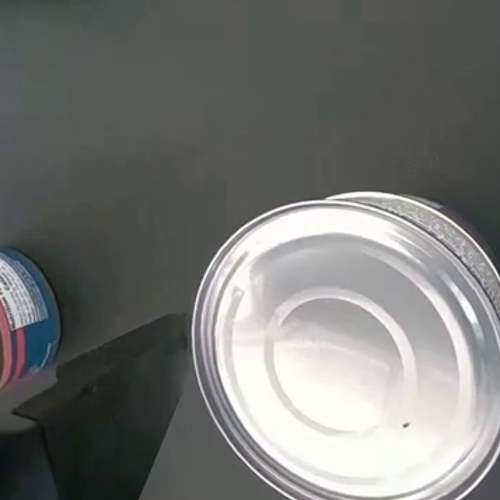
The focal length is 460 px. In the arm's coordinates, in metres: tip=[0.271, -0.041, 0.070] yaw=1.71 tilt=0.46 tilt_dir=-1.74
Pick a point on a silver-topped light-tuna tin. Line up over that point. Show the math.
Silver-topped light-tuna tin: pixel (352, 321)
Spot straight below the gripper: (359, 331)
Gap right in the image ≈ -0.002 m
Gap up in the image ≈ 0.002 m
Image right, in the arm's axes = (cos(yaw), sin(yaw)) = (cos(1.71), sin(1.71)) = (-0.139, 0.990)
Image up, in the arm's axes = (-sin(yaw), cos(yaw)) = (-0.990, -0.139)
Move = gap right × image right + gap up × image up = -0.002 × (-0.139, 0.990) + 0.002 × (-0.990, -0.139) = (-0.002, -0.002) m
New position = tip + move = (0.271, -0.041) + (-0.002, -0.002) = (0.269, -0.043) m
Length of the move = √((-0.002)² + (-0.002)²) = 0.003 m
Lined up before the move (within 0.02 m)? 0.003 < 0.02, so yes
